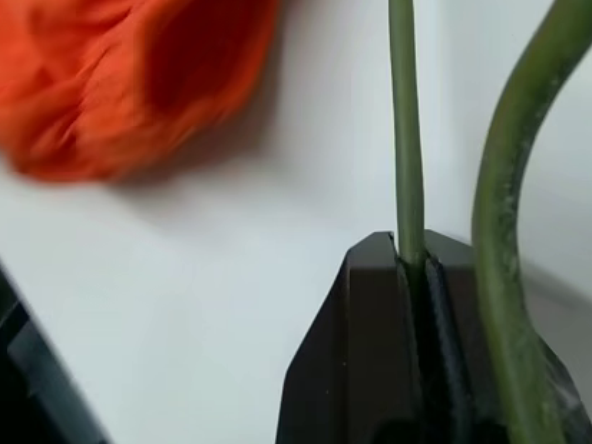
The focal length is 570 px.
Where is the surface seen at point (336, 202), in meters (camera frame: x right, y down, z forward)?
(0.008, -0.004, 0.114)

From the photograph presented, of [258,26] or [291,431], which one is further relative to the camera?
[258,26]

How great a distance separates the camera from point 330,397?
0.063 m

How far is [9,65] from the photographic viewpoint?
5.60 inches

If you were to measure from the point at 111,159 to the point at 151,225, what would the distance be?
0.077ft

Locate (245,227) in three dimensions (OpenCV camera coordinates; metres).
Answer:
(-0.011, 0.001, 0.125)

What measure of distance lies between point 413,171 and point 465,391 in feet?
0.114

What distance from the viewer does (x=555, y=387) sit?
0.059 metres

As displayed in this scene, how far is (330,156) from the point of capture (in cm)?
11.5

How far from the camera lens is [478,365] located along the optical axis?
0.203 ft

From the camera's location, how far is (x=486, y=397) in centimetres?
6.0

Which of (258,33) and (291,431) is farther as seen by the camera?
(258,33)

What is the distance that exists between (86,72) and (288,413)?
94mm

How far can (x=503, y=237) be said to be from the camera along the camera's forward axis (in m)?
0.056

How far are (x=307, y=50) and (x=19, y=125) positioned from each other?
6.6 centimetres

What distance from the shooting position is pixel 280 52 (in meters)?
0.120
